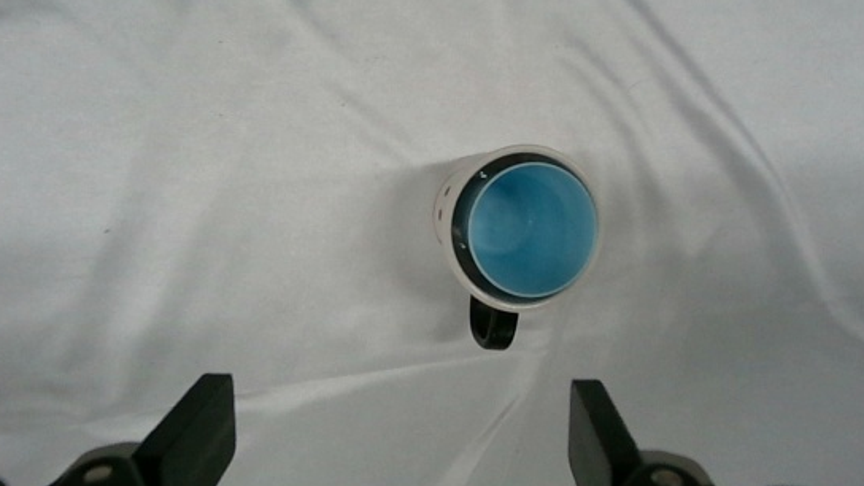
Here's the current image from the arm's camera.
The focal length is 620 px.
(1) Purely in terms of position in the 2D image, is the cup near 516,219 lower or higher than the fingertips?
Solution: higher
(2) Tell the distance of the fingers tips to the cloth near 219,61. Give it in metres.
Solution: ~0.302 m
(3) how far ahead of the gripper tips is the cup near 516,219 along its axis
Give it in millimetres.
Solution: ~259 mm
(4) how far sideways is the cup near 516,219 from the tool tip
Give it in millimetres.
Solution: 61 mm right
